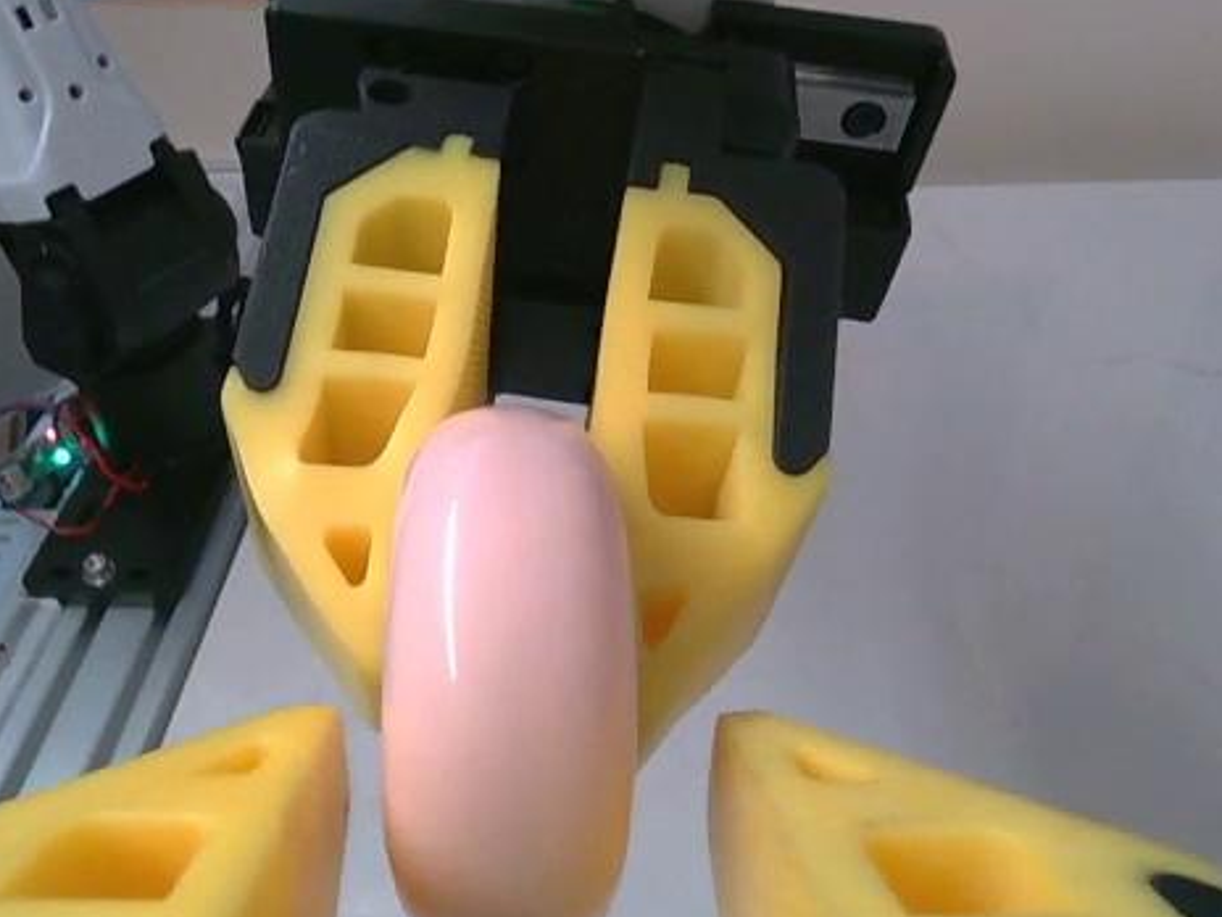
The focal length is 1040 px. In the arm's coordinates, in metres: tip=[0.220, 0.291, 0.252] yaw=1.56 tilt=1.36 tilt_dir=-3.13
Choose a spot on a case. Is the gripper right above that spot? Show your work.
Case: at (509, 681)
Where the gripper would land: (530, 761)
Offset right in the picture ≈ -0.001 m
Offset up in the picture ≈ -0.005 m (as if seen from straight overhead; perspective puts the point's pixel above the landing spot)
Picture right, in the arm's axes = (cos(yaw), sin(yaw)) = (cos(1.56), sin(1.56)) = (0.011, 1.000)
Picture up, in the arm's axes = (-sin(yaw), cos(yaw)) = (-1.000, 0.011)
Move = offset right · picture right + offset up · picture up = -0.001 · (0.011, 1.000) + (-0.005) · (-1.000, 0.011) = (0.005, -0.001) m
New position = tip + move = (0.220, 0.291) + (0.005, -0.001) = (0.225, 0.290) m
Distance to move = √(0.005² + (-0.001)²) = 0.005 m
Lined up (within 0.02 m)? 0.005 < 0.02, so yes
